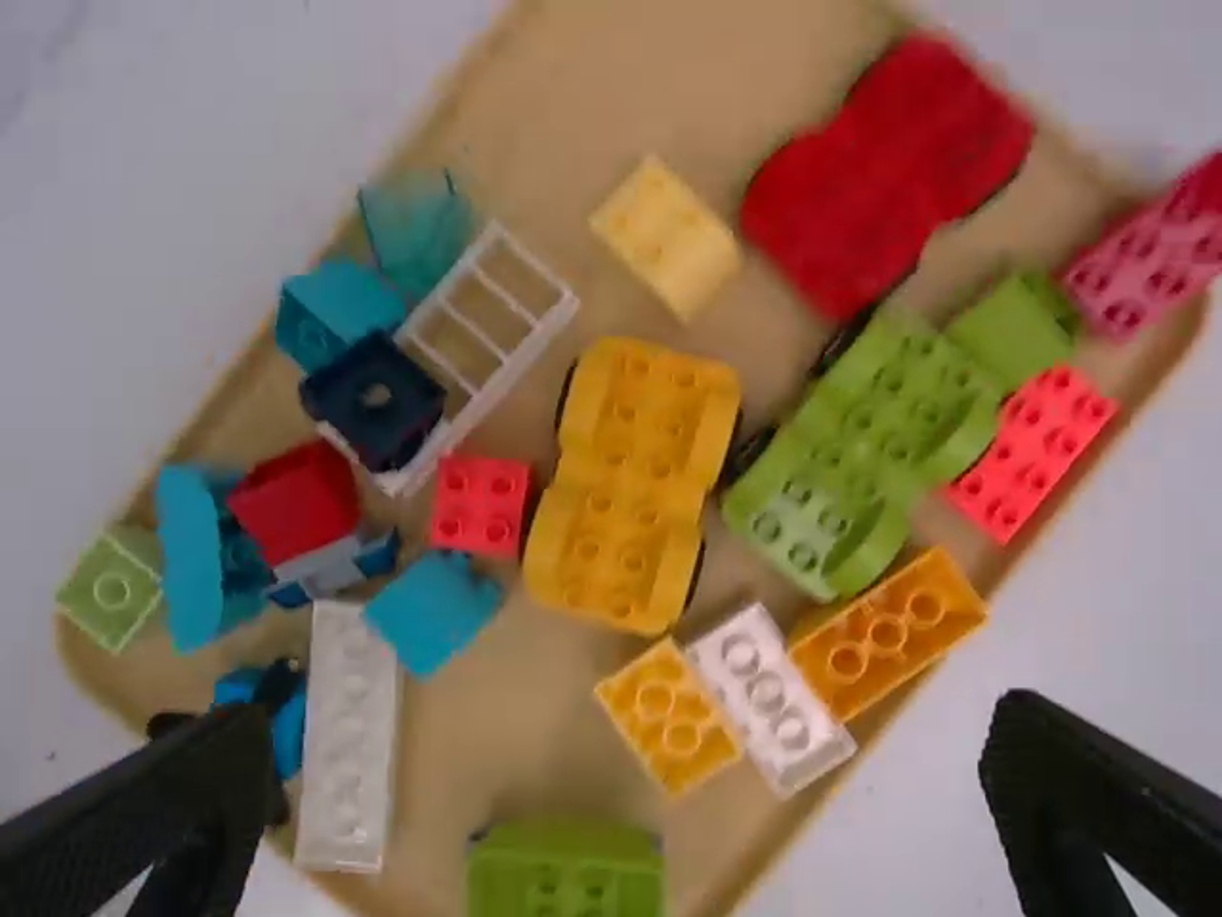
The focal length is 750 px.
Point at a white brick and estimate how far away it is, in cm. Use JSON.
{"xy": [770, 700], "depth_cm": 26.7}
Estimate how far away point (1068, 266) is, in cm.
27.0
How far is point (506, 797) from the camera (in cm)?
28.3
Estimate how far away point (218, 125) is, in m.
0.284
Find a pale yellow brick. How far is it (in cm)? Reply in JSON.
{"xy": [663, 237], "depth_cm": 25.9}
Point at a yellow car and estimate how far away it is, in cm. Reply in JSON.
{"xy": [640, 421], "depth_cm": 25.5}
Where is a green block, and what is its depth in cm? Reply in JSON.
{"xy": [564, 870], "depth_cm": 23.4}
